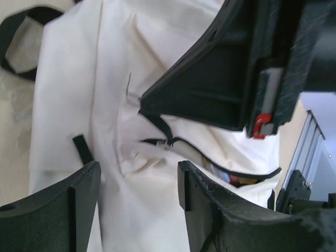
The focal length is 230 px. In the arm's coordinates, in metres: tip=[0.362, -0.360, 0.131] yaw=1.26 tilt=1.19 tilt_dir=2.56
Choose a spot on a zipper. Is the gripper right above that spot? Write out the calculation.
Zipper: pixel (221, 168)
Spot straight below the gripper: (85, 176)
Offset right in the picture: about 0.128 m
Offset up in the picture: about 0.008 m
Picture right, in the arm's axes = (cos(yaw), sin(yaw)) = (cos(1.26), sin(1.26)) = (0.306, 0.952)
Picture up, in the arm's axes = (-sin(yaw), cos(yaw)) = (-0.952, 0.306)
Move = offset right * picture right + offset up * picture up = 0.128 * (0.306, 0.952) + 0.008 * (-0.952, 0.306) = (0.032, 0.124) m
New position = tip + move = (0.362, -0.360) + (0.032, 0.124) = (0.394, -0.236) m
Length of the move = sqrt(0.032^2 + 0.124^2) = 0.128 m
Lined up (within 0.02 m)? 0.128 >= 0.02, so no
